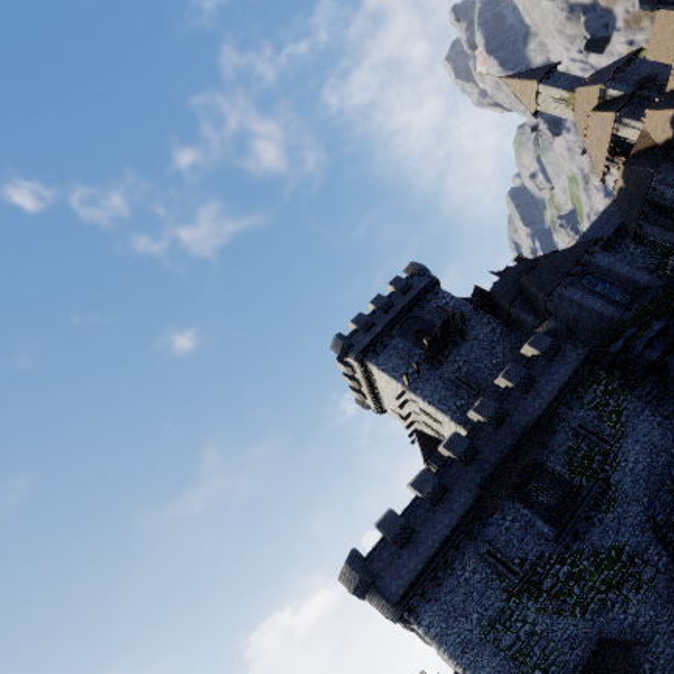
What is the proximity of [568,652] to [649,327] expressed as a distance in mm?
19049

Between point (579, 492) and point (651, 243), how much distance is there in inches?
1388

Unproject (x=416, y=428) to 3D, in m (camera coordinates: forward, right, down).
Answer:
(45.68, 7.79, 8.62)

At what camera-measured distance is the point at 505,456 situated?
28308 mm

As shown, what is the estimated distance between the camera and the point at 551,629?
2331cm

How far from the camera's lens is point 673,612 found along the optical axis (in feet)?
72.9

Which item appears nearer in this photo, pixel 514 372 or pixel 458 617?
pixel 458 617

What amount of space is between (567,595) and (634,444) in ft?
30.9

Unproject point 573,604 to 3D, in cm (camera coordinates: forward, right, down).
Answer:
(2360, 1204, 1349)

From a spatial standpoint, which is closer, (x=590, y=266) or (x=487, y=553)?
(x=487, y=553)

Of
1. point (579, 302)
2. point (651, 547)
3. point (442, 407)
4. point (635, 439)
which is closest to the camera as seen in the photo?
point (651, 547)

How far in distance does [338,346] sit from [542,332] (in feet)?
56.5

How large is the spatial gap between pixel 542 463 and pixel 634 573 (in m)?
7.02

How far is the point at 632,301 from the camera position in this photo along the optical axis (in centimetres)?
3196

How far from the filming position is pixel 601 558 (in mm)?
24359

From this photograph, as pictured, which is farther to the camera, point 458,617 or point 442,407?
point 442,407

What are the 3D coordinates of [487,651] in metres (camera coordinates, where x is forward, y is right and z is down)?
(23.61, 7.61, 15.51)

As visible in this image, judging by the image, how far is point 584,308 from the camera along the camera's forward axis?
32.8m

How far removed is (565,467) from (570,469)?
26 cm

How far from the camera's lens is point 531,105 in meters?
52.0

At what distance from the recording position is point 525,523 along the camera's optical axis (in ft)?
86.4

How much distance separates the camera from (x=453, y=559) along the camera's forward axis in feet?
86.6

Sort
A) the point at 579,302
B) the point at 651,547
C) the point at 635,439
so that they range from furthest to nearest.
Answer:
the point at 579,302, the point at 635,439, the point at 651,547
